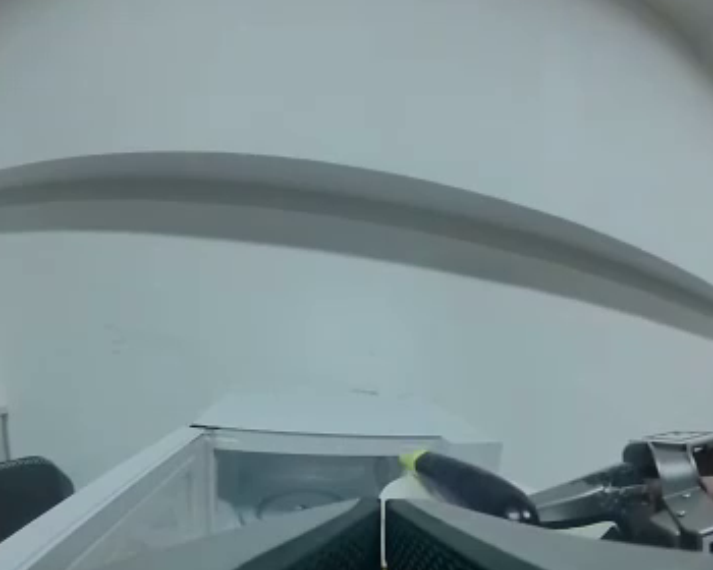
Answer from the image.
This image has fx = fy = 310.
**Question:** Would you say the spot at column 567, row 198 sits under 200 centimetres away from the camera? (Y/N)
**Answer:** Y

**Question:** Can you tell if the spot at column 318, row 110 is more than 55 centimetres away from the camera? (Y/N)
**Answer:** Y

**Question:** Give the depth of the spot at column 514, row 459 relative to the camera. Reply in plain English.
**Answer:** It's 73.1 centimetres away.

